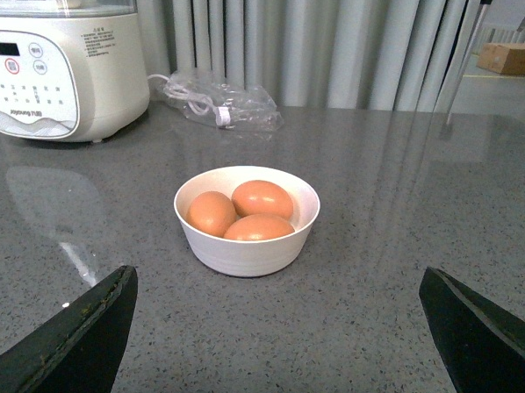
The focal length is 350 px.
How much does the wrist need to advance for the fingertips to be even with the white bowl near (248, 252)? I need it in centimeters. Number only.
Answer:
11.7
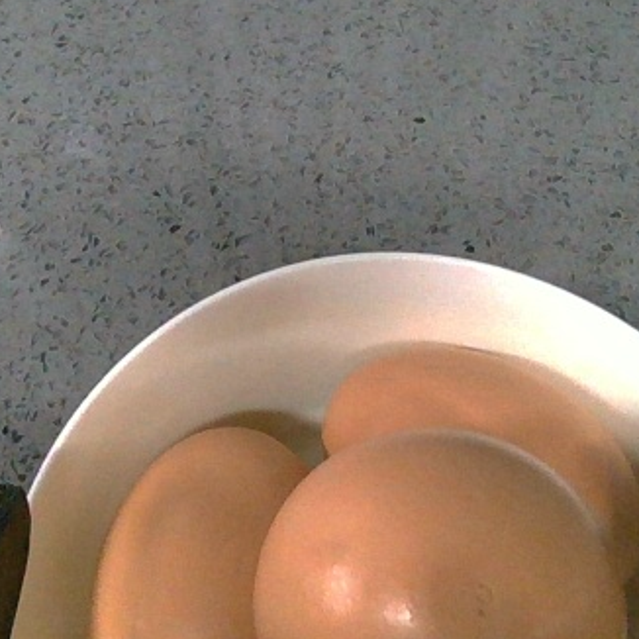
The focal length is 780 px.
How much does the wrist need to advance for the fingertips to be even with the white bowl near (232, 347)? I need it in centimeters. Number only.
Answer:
4.0
